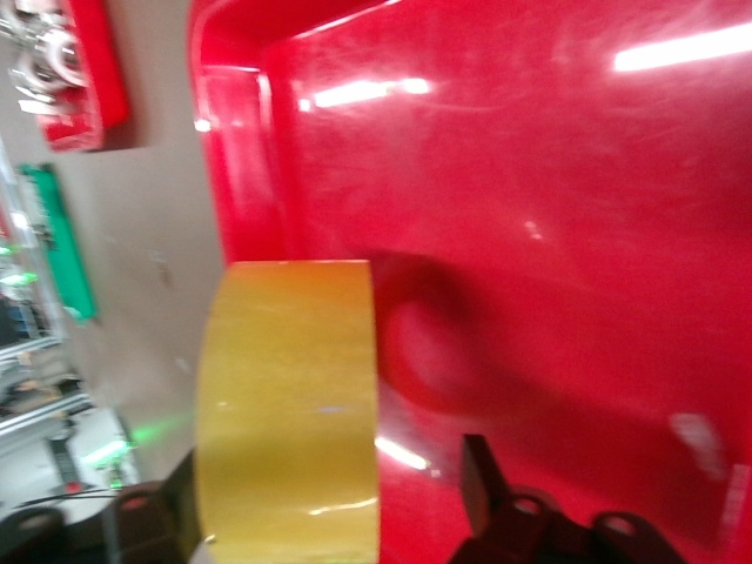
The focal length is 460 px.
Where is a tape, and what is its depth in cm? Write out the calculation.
Position in the image: (288, 398)
Opposite edges: (197, 412), (376, 412)
Size in the image = 376 − 197 = 179 px
Physical size ≈ 4.6 cm
Depth = focal length × physical size ÷ size in the image = 460 × 4.6 ÷ 179 = 11.8 cm
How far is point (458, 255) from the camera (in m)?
0.17
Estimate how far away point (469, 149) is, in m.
0.15
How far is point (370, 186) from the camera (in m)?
0.20
